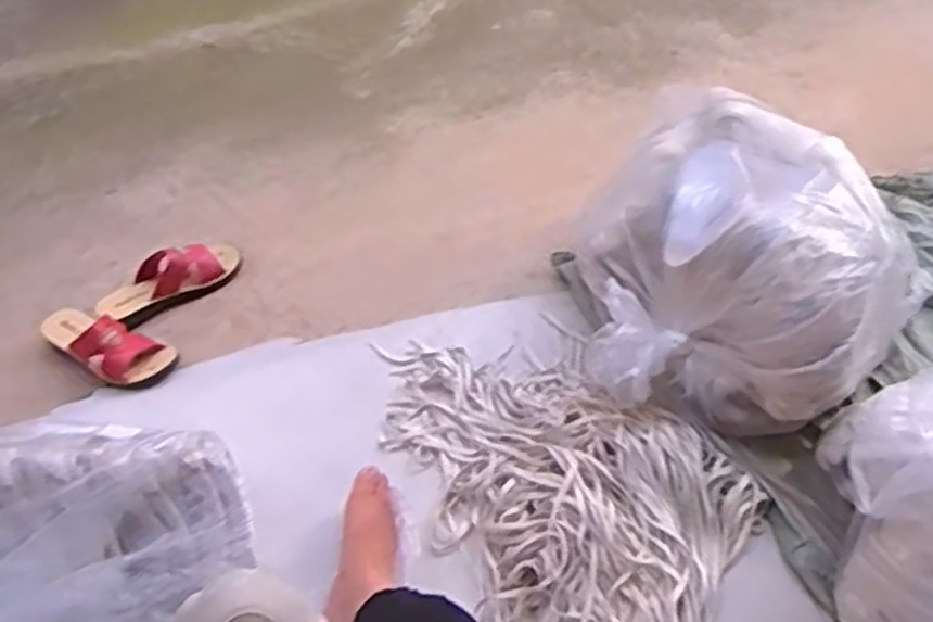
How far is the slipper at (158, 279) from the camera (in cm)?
132.3
